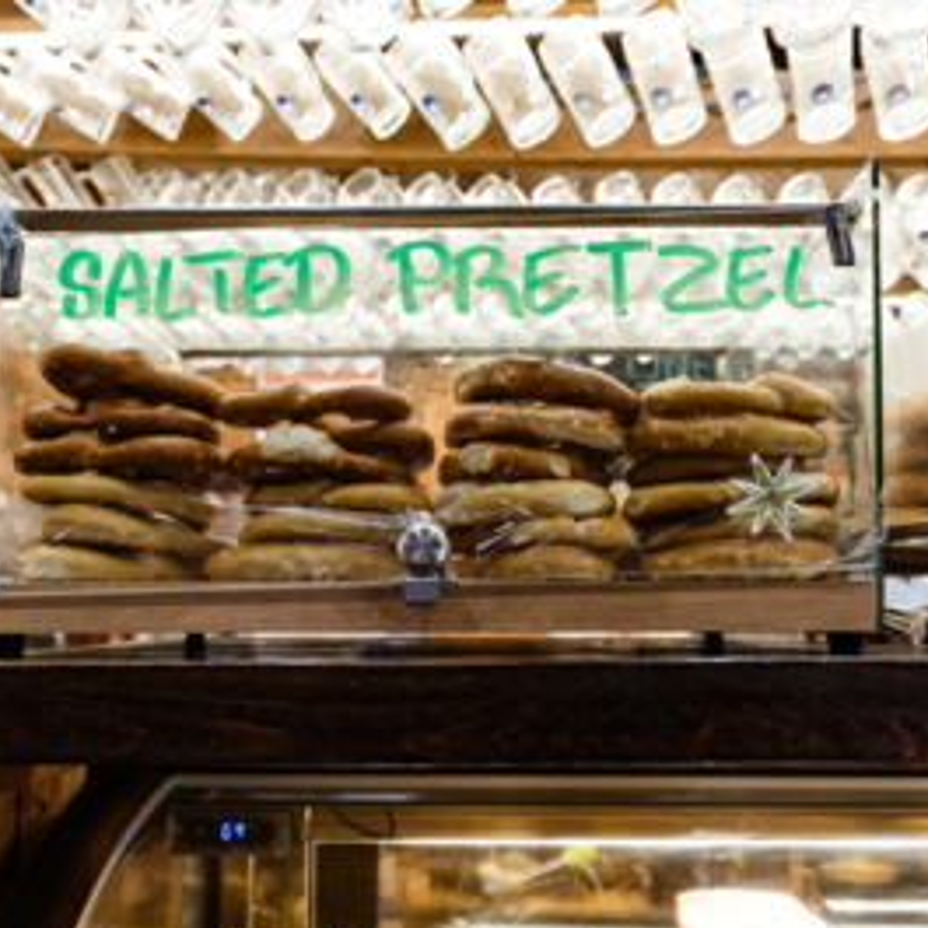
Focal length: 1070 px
From the viewpoint of this photo, the glass display case near <428, 418> is 0.539 m away.
The camera sees the baked good near <127, 460> at a depth of 0.517 m.
For the spot at pixel <744, 884> versus the stack of pretzel near <120, 467>, closer to the camera is the stack of pretzel near <120, 467>.
Relative to the camera, the spot at pixel <117, 471> sits at a depth of 0.522 m.
The distance from the camera to the spot at pixel <831, 740> is 0.460 m.
In camera coordinates, the spot at pixel <796, 604> has a depth of 0.490 m.
Straight-line distance, the glass display case near <428, 418> to the stack of pretzel near <120, 467>: 0.152 m.
